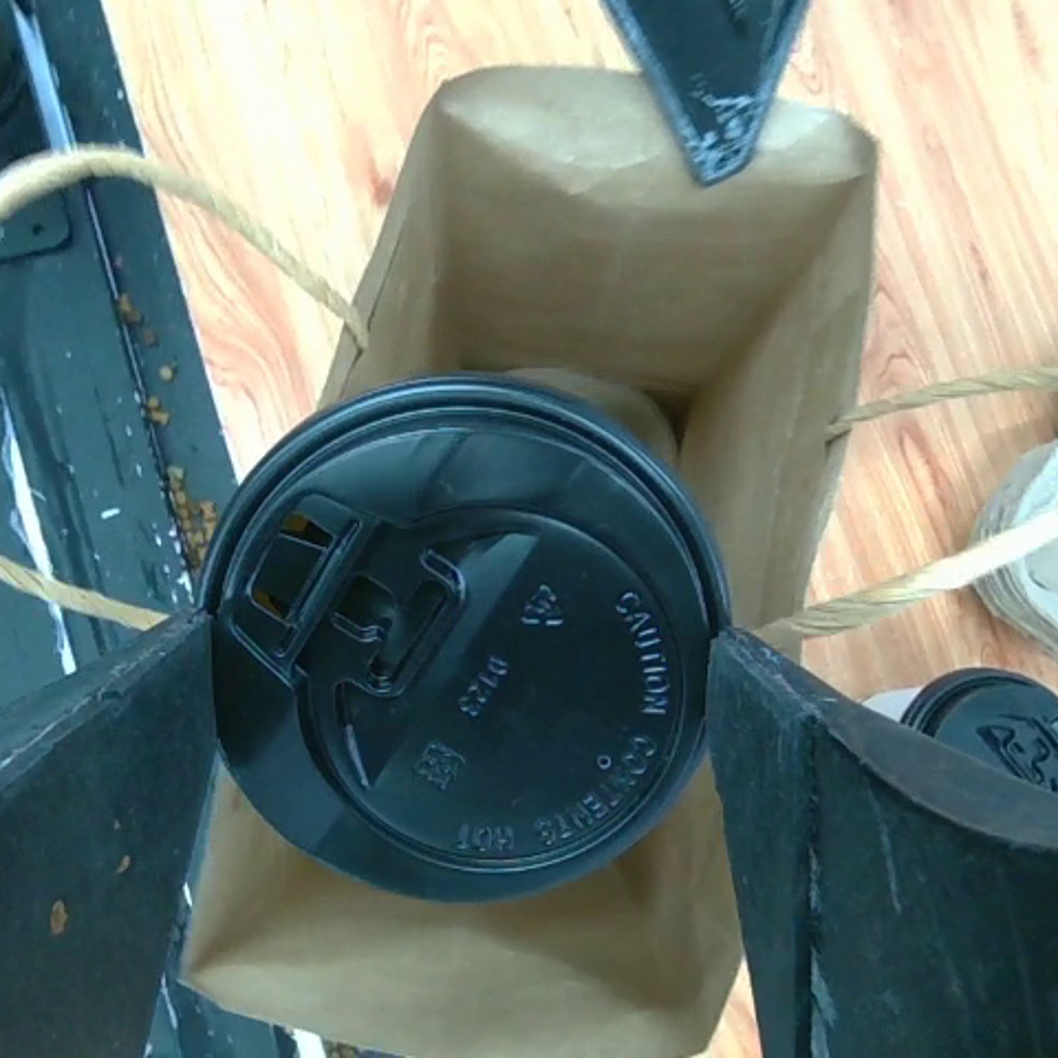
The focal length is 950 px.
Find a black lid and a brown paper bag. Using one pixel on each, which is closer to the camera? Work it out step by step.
Black lid: at (466, 596), depth ≈ 14.2 cm
Brown paper bag: at (565, 258), depth ≈ 28.8 cm
Compare the depths: 14.2 < 28.8
Closer: black lid
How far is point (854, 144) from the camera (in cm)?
23.3
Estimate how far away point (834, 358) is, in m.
0.23
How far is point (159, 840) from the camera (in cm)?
11.9
